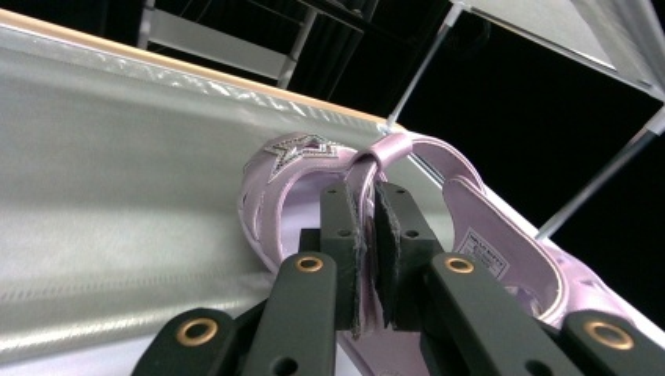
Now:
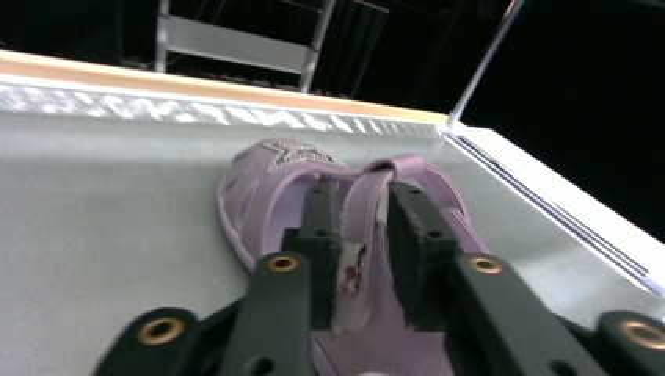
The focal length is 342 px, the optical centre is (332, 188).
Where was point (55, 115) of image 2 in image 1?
[82, 65]
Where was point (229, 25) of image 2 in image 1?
[213, 26]
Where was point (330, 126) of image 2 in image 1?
[287, 108]
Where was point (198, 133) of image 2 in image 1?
[184, 94]
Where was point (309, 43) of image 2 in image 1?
[289, 52]
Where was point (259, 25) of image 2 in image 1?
[242, 29]
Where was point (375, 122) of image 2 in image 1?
[325, 112]
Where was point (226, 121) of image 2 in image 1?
[206, 91]
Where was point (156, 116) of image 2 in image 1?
[153, 77]
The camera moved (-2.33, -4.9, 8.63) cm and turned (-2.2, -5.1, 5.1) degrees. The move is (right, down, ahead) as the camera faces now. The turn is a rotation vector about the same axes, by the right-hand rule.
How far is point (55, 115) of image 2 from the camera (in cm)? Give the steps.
Match in image 1: (82, 65)
Lens distortion: small
Without the rotation = (82, 65) rotated by (2.2, 5.1, -5.1) degrees = (113, 78)
Shift in x = 113 - 55 = 58 px
Pixels from centre = 113 - 332 = -219 px
Depth = (focal length * move right - pixels from centre * move ahead) / shift = (342 * (-2.33) - (-219) * 8.63) / 58 = (-796.86 - (-1889.97)) / 58 = 1093.11 / 58 = 18.8 cm
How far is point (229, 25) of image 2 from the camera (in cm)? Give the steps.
Match in image 1: (213, 26)
Lens distortion: small
Without the rotation = (213, 26) rotated by (2.2, 5.1, -5.1) degrees = (230, 24)
Shift in x = 230 - 229 = 1 px, too small to triangulate
Estimated depth ~ 160.6 cm
